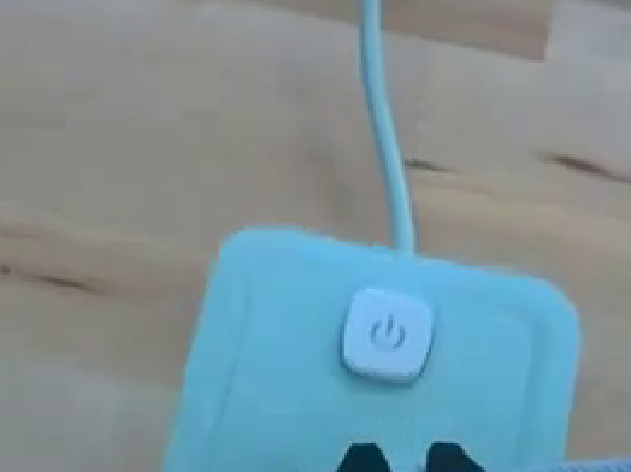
Input: Looking at this image, is the power button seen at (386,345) placed to the right or the left of the pale blue-white cube-shaped power block seen at (273,410)?
(1) left
(2) right
Output: 2
Input: is a 1.1 inches opening between the fingers too small for the power button?
(1) Yes
(2) No
Output: 2
